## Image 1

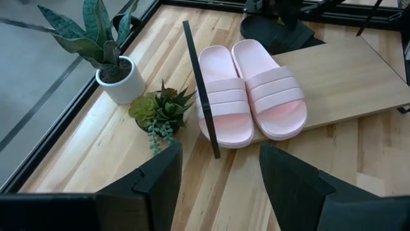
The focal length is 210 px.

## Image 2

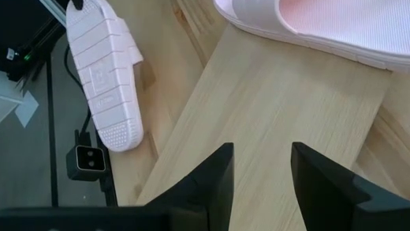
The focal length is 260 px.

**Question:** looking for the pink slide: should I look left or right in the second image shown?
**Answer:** left

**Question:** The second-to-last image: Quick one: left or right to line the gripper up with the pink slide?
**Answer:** right

